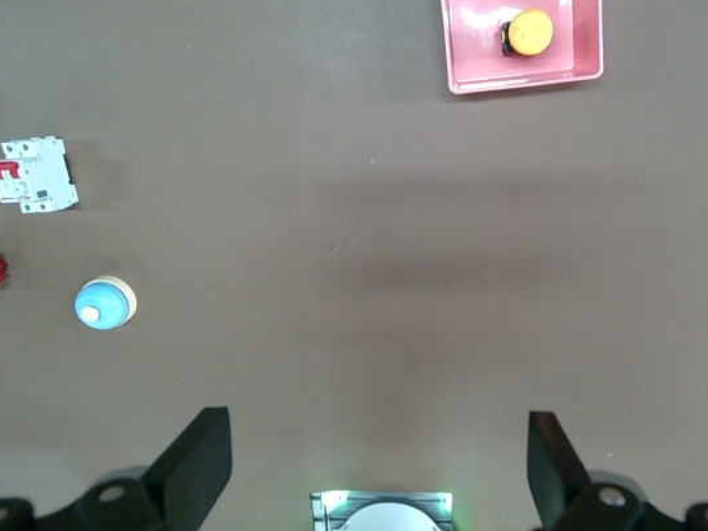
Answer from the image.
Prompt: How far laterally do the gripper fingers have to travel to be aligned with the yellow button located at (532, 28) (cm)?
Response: About 12.3 centimetres to the right.

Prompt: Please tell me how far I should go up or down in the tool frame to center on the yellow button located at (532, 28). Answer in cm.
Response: Shift 22.2 centimetres up.

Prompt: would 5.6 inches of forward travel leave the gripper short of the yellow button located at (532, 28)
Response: yes

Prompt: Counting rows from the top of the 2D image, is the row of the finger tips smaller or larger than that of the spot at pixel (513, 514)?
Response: The row number is smaller for the finger tips.

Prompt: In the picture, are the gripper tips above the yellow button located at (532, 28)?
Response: No.

